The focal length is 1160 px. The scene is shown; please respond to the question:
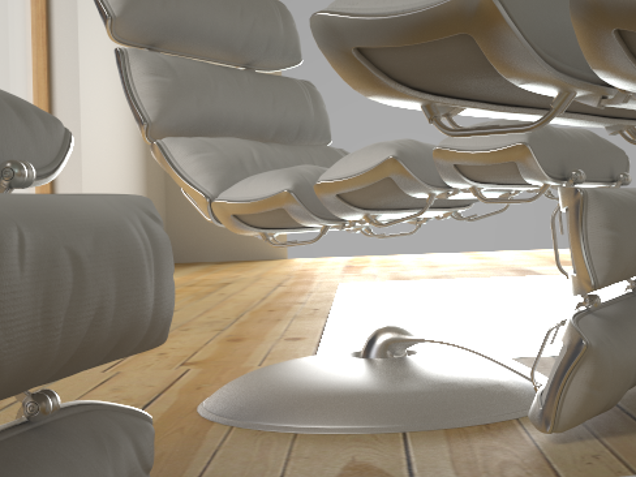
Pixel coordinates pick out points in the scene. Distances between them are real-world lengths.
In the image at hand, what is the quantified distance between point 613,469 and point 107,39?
4.82m

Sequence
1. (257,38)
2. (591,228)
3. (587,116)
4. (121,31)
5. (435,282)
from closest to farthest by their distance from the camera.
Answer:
(587,116) → (591,228) → (121,31) → (257,38) → (435,282)

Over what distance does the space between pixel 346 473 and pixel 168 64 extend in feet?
2.19

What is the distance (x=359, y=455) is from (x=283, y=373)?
0.35 meters

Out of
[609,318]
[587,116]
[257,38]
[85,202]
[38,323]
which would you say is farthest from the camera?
[257,38]

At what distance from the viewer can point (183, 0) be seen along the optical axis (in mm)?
1717

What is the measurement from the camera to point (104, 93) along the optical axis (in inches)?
220

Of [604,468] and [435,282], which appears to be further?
[435,282]

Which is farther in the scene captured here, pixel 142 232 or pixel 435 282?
pixel 435 282

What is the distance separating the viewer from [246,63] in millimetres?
1984

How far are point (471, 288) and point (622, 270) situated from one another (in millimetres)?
2630

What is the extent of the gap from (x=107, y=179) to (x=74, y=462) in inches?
193

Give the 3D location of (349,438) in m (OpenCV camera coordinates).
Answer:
(0.04, 0.25, 1.45)

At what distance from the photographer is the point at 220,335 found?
9.04 ft

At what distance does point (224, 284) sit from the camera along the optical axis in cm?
477

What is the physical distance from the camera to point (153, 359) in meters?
2.36

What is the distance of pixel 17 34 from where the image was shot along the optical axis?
472cm

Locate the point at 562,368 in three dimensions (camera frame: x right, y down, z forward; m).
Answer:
(0.28, 0.15, 1.33)

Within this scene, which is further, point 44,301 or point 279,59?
point 279,59

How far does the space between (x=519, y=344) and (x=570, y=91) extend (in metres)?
1.69

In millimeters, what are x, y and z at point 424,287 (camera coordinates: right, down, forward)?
(380, 174, 4124)

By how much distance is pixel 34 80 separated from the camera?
4.95 m

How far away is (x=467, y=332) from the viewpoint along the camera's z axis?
2577 millimetres
